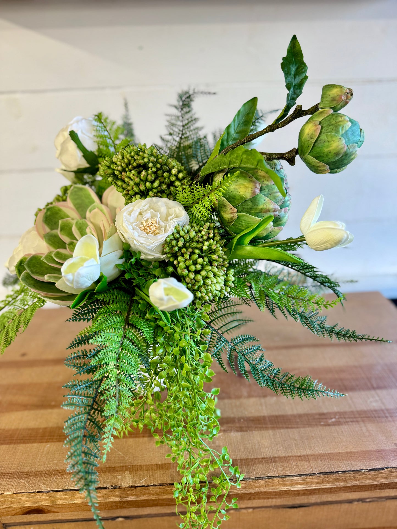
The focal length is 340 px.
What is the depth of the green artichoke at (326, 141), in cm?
40.6
